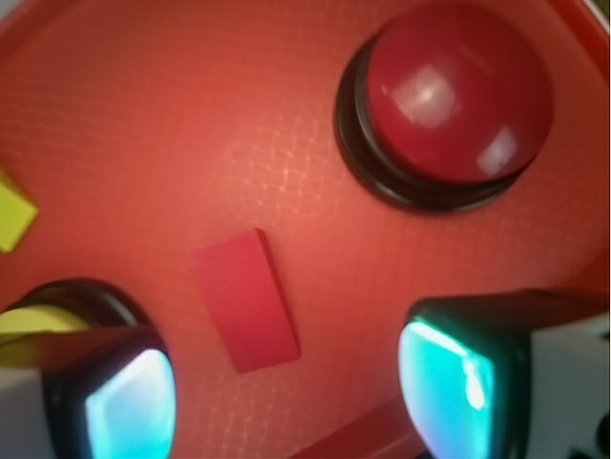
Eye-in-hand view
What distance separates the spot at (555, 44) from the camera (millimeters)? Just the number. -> 141
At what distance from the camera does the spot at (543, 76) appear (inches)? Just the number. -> 4.2
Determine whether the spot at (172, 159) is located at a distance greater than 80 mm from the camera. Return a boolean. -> true
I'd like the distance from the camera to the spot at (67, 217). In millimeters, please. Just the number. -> 153
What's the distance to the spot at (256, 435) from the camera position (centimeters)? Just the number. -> 14.3
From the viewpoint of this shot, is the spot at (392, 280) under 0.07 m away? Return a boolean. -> false
